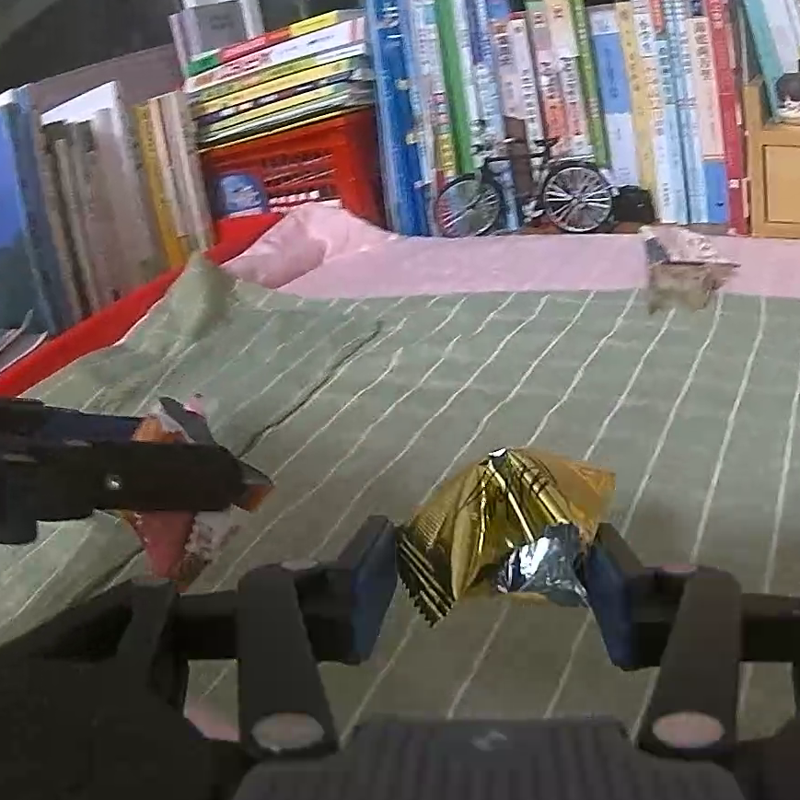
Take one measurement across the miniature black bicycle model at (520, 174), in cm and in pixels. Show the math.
True size ≈ 8.0 cm
Opposite edges: (520, 140), (522, 222)
Size in the image = √((522 − 520)² + (222 − 140)²) = 82 px
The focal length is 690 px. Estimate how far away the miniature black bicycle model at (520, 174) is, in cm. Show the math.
Depth = focal length × true size / size in the image = 690 × 8.0 / 82 = 67.3 cm
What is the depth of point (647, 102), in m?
0.575
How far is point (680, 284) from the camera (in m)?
0.423
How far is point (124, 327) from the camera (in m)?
0.516
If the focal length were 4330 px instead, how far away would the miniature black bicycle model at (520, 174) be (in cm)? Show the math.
Depth = focal length × true size / size in the image = 4330 × 8.0 / 82 = 422.4 cm
